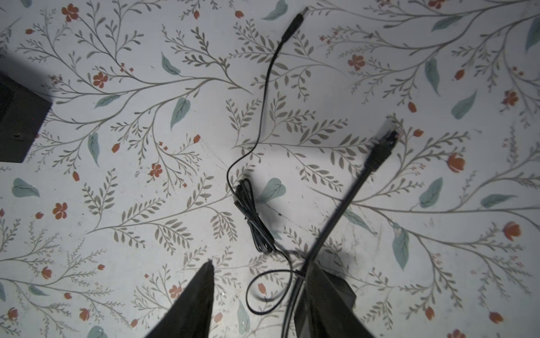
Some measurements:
- What distance is the thin lead at <261, 117> from the robot's fingertips, in centimeters?
- 13.2 cm
- Check whether the barrel plug at <294, 20> sits less than 27 cm away from the jaw tips.
- yes
